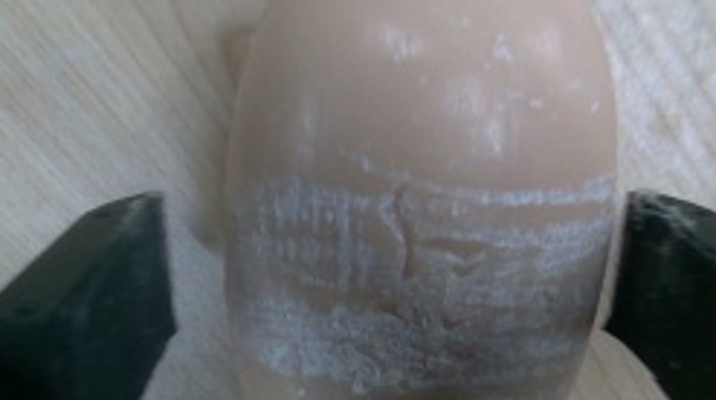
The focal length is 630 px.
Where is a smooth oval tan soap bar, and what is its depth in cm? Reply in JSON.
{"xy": [421, 152], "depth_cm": 7.0}
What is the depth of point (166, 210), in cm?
11.1
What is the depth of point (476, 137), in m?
0.071
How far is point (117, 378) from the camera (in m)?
0.074
